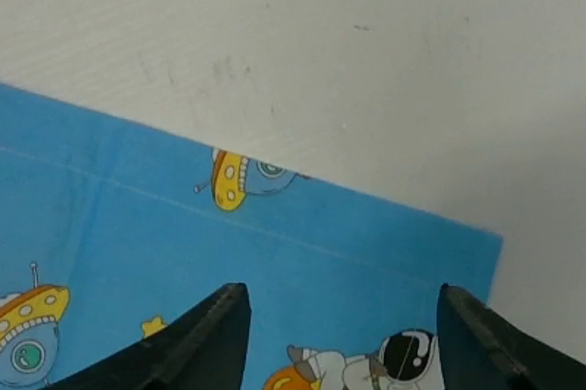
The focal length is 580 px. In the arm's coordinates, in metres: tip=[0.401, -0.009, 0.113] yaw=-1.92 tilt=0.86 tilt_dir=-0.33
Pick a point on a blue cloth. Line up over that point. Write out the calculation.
Blue cloth: at (132, 219)
Where the gripper would land: (349, 264)
Gap right in the picture ≈ -0.098 m
Gap up in the picture ≈ 0.021 m
Picture right, in the arm's axes = (cos(yaw), sin(yaw)) = (cos(-1.92), sin(-1.92)) = (-0.342, -0.940)
Picture up, in the arm's axes = (-sin(yaw), cos(yaw)) = (0.940, -0.342)
Move = gap right × picture right + gap up × picture up = -0.098 × (-0.342, -0.940) + 0.021 × (0.940, -0.342) = (0.053, 0.085) m
Target = tip + move = (0.401, -0.009) + (0.053, 0.085) = (0.454, 0.076) m
Distance to move = √(0.053² + 0.085²) = 0.100 m
Already lined up (within 0.02 m)? 0.100 ≥ 0.02, so no
